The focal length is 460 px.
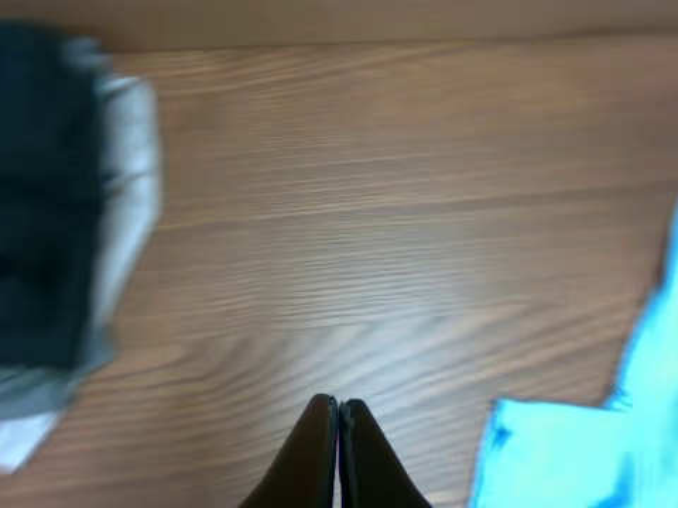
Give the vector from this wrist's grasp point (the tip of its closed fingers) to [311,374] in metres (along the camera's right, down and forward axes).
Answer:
(-0.019, 0.051, 0.226)

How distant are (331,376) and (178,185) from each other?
0.19 metres

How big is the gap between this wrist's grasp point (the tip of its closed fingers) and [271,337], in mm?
238

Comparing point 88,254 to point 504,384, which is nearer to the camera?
point 88,254

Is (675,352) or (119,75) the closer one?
(675,352)

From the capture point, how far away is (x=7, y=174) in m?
0.24

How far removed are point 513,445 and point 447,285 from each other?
0.12m

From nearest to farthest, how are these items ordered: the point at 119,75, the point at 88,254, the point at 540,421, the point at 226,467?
the point at 88,254, the point at 226,467, the point at 540,421, the point at 119,75

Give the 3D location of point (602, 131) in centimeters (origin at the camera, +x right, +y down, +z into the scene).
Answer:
(23.8, -11.0, 41.0)

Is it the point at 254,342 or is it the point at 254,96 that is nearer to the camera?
the point at 254,342

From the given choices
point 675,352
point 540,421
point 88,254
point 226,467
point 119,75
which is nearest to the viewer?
point 88,254

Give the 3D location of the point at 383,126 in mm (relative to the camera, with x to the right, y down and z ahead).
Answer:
(38, -109, 392)

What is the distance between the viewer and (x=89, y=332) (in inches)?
11.64

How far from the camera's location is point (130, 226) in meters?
0.33

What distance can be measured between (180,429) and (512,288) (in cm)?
26.1

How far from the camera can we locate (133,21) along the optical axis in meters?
0.36

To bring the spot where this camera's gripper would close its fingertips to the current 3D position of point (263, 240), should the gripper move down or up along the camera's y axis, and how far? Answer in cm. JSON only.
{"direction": "up", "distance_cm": 4.4}

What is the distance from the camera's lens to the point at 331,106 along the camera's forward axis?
39.4 cm

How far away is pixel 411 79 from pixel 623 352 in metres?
0.28

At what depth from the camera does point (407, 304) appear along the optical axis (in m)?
0.34

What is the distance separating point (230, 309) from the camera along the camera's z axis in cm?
33.1

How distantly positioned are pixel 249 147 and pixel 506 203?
21.6 centimetres

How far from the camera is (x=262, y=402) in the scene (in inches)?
12.31

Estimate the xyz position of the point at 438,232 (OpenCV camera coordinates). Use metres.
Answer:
(0.079, -0.017, 0.365)

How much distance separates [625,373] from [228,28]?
41.5 cm

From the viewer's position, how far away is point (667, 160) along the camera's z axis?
0.41m

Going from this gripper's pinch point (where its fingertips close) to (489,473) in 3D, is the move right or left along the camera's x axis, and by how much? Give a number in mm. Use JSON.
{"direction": "right", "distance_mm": 103}
